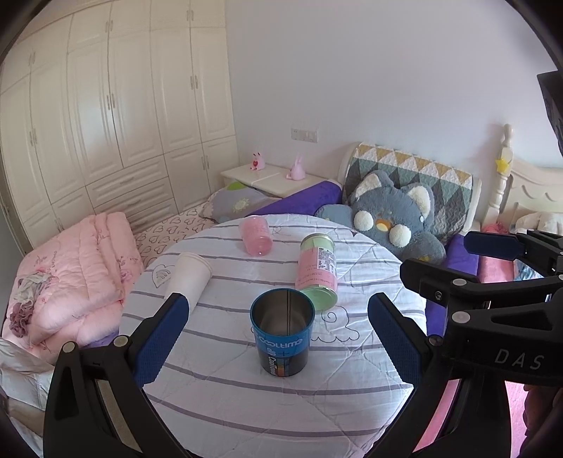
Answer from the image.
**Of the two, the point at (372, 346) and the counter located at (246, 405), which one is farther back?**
the point at (372, 346)

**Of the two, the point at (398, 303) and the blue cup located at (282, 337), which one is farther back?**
the point at (398, 303)

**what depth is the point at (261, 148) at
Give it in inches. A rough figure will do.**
73 inches

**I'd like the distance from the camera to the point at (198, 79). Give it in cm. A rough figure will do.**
156 centimetres

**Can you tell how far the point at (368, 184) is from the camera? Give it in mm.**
919 millimetres

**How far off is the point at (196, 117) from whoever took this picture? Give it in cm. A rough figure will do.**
173 centimetres

